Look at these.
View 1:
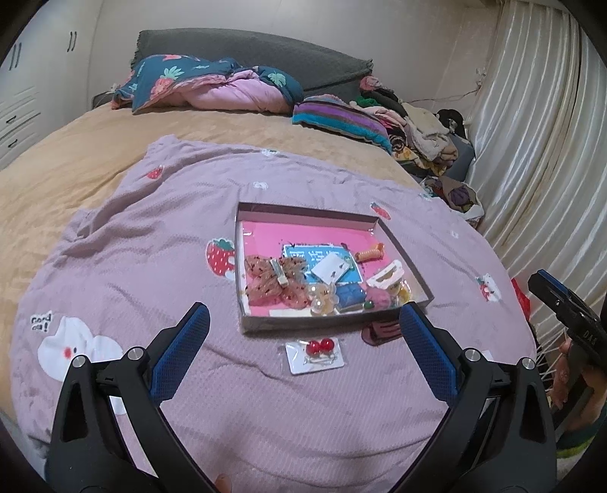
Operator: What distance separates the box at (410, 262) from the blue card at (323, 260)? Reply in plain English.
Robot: 171 millimetres or so.
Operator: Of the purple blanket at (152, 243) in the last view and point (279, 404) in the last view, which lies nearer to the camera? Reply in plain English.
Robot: Point (279, 404) in the last view sits closer.
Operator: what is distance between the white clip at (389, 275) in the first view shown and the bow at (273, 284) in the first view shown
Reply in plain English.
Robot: Looks like 183 millimetres.
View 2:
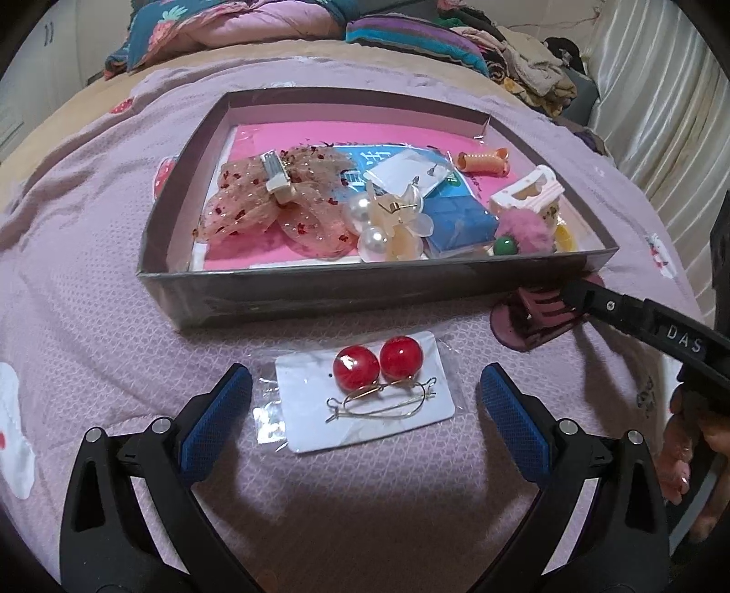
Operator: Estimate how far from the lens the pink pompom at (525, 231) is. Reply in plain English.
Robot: The depth is 139 millimetres.
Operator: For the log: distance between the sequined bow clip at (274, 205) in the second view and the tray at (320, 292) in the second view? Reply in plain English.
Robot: It comes to 55 millimetres.
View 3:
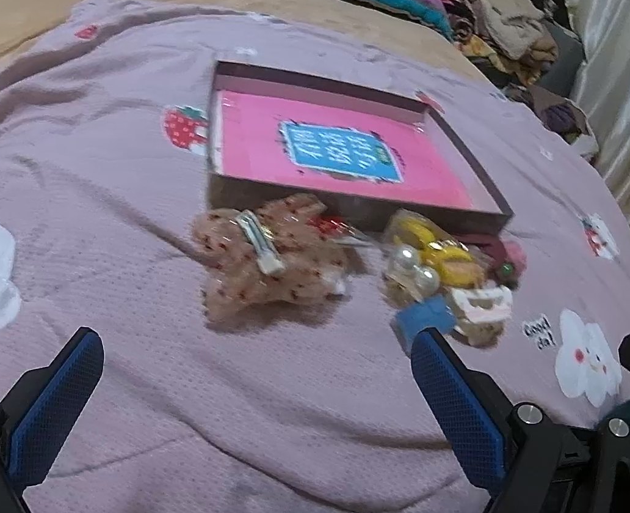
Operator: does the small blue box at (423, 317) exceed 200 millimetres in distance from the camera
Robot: Yes.
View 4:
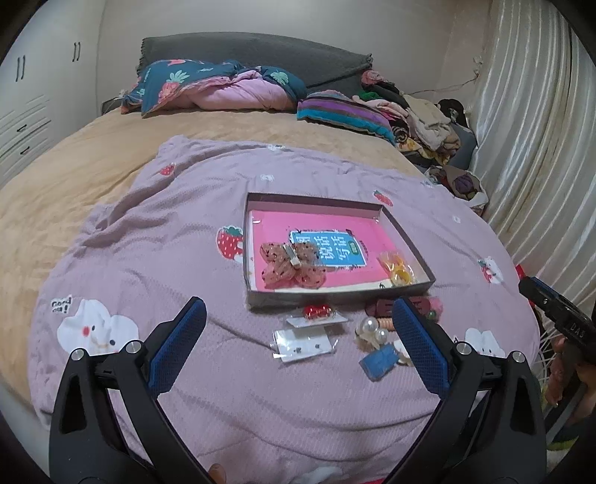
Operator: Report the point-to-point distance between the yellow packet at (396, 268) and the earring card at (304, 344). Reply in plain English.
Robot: I'd say 216 millimetres.
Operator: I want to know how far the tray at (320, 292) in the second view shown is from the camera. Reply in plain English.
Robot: Estimated at 105 millimetres.
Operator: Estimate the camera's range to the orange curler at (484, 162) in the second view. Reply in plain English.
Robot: About 222 millimetres.
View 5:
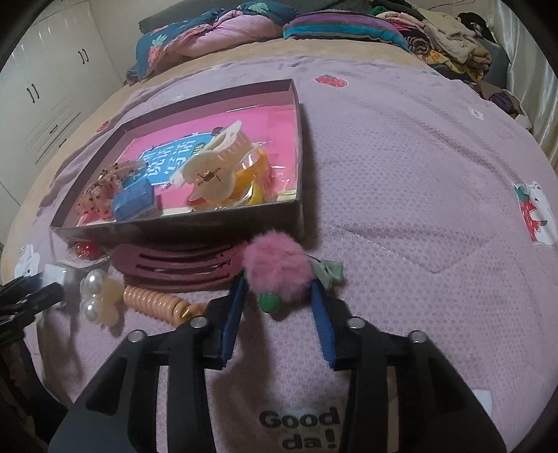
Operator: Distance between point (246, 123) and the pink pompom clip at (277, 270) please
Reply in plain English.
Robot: About 207 millimetres.
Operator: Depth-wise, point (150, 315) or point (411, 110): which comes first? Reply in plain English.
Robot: It looks like point (150, 315) is nearer.
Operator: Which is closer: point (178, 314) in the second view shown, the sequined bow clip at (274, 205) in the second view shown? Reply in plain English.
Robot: The closer one is point (178, 314) in the second view shown.
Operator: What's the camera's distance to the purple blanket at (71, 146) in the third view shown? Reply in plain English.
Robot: The purple blanket at (71, 146) in the third view shown sits about 279 millimetres away.
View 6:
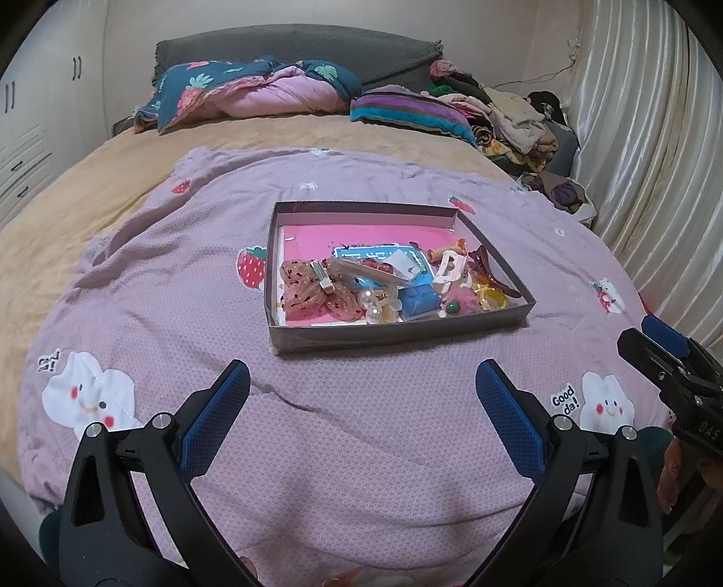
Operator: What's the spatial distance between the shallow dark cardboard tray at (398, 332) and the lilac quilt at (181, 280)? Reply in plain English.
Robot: Straight line: 260 millimetres.
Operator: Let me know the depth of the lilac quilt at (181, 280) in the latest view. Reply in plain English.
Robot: 288 millimetres or so.
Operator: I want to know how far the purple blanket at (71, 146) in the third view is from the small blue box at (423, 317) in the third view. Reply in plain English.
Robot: approx 330 millimetres
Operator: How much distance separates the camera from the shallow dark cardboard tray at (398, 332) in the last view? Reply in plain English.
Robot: I'd estimate 251 millimetres.
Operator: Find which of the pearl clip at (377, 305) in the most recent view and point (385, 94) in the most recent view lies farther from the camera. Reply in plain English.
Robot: Point (385, 94) in the most recent view, it's more distant.
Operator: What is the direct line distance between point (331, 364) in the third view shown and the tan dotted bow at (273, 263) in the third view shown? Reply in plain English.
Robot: Estimated: 76 millimetres.
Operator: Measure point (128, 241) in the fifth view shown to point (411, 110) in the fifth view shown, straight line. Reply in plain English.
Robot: The distance is about 349 millimetres.
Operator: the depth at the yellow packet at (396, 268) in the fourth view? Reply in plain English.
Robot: About 371 millimetres from the camera.
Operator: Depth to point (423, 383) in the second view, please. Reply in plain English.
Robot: Point (423, 383) in the second view sits about 110 millimetres away.
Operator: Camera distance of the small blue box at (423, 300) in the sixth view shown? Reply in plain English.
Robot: Maybe 285 millimetres.
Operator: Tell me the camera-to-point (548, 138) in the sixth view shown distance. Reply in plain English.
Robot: I'd say 1390 millimetres.
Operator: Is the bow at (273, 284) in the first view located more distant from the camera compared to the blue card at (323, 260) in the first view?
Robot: No.
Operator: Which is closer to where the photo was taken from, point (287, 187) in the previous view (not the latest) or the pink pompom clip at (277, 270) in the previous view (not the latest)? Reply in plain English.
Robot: The pink pompom clip at (277, 270) in the previous view (not the latest).
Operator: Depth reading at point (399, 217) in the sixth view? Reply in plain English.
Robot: About 433 millimetres.
